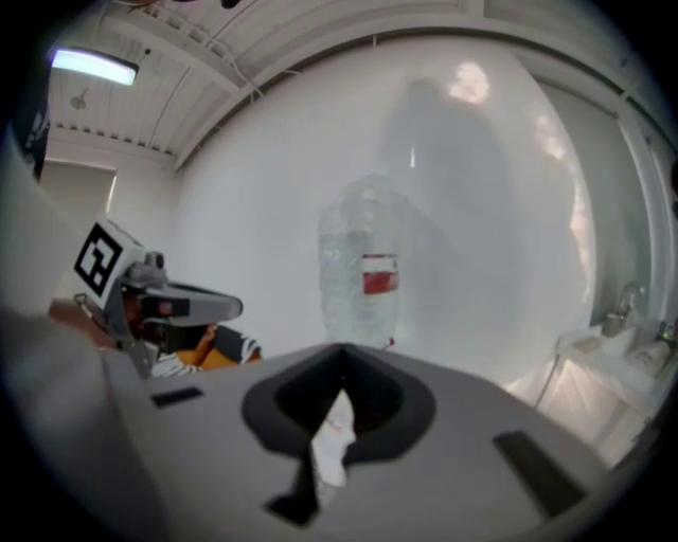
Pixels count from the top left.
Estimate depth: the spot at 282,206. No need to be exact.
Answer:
About 811 millimetres
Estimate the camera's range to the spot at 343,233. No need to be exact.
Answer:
About 400 millimetres
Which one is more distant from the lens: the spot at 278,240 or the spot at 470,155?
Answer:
The spot at 278,240
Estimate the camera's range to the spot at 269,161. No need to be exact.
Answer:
About 859 millimetres
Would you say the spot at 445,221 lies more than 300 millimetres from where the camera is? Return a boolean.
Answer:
True
